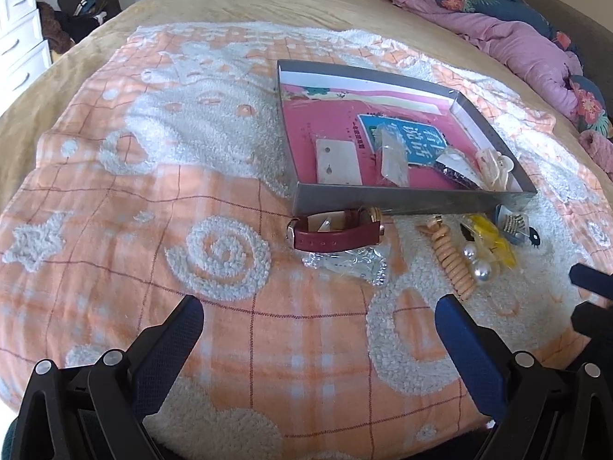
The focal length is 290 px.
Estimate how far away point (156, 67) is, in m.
0.34
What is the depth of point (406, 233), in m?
0.24
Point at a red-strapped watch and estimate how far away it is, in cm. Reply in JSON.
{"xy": [355, 233], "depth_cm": 19.0}
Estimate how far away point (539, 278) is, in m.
0.23
